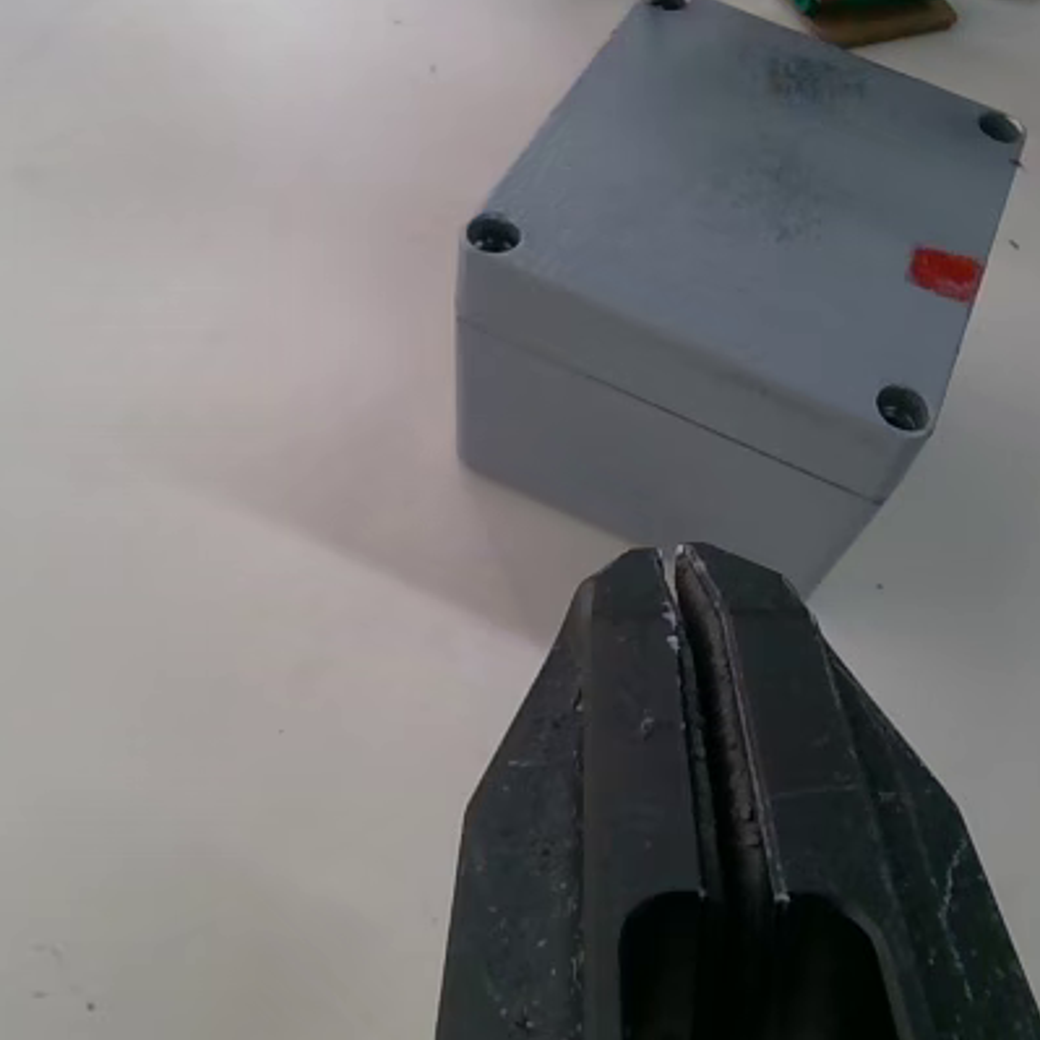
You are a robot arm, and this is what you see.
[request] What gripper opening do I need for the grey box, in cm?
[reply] Around 6.5 cm.
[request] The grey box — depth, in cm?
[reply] Around 13.7 cm.
